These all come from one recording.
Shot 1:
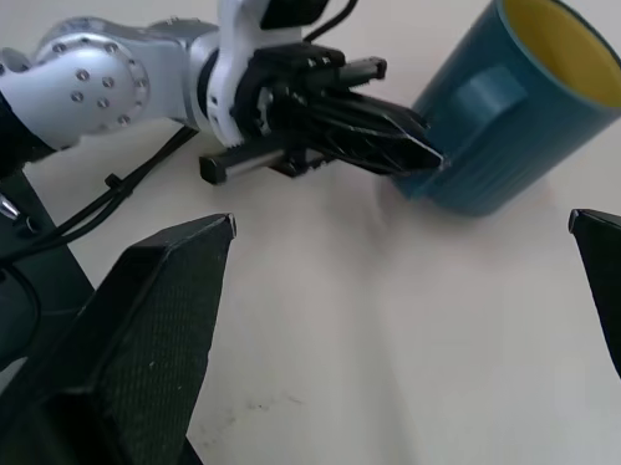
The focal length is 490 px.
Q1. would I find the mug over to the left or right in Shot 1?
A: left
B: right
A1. B

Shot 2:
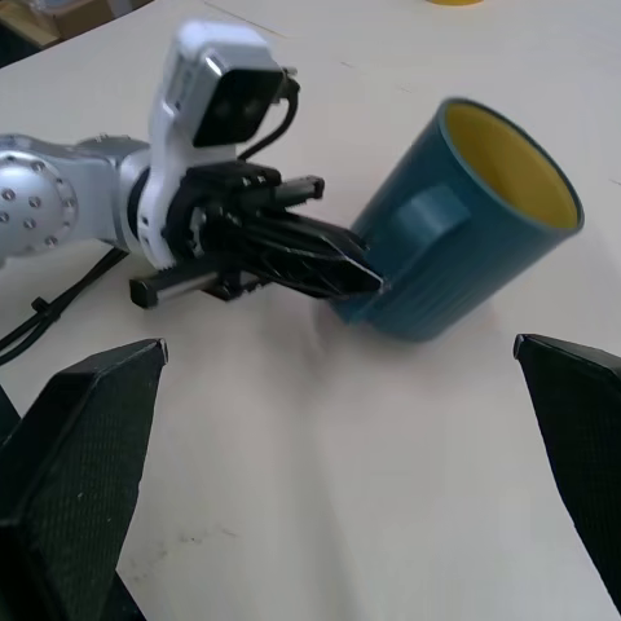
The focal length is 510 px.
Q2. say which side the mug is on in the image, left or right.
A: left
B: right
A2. B

